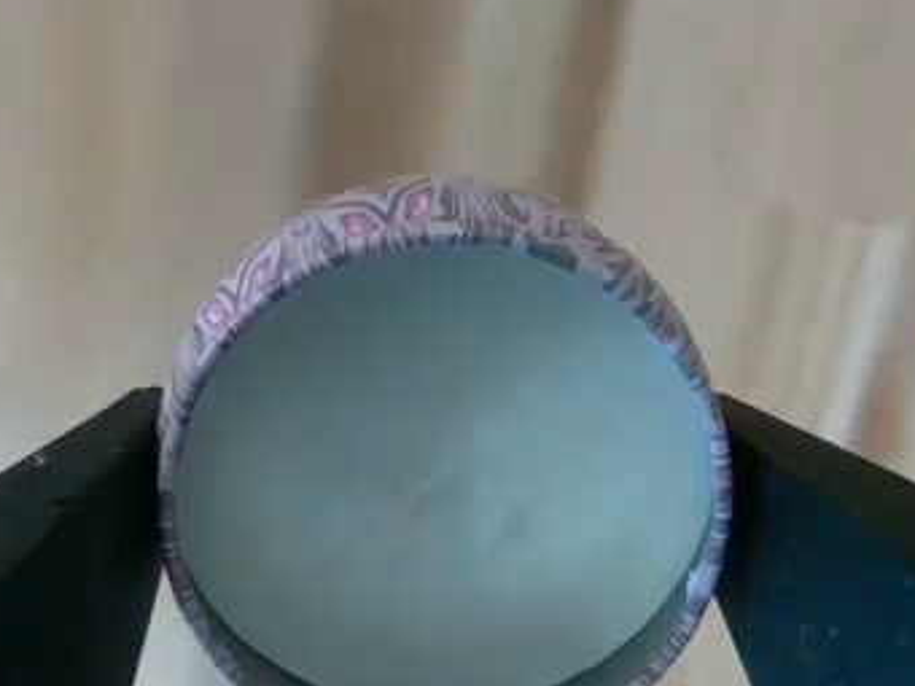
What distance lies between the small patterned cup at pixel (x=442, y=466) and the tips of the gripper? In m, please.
0.015 m, roughly.
